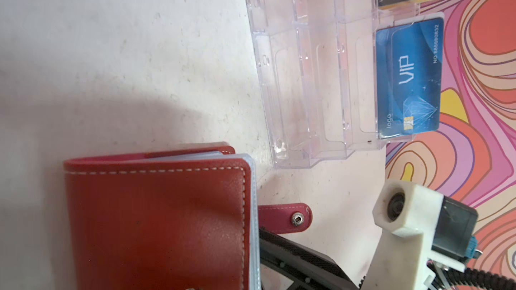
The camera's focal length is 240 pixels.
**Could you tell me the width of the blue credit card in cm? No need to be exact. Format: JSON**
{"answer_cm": 6}

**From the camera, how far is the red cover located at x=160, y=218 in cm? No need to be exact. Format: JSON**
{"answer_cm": 9}

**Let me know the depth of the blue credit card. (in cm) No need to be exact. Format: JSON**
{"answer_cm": 20}

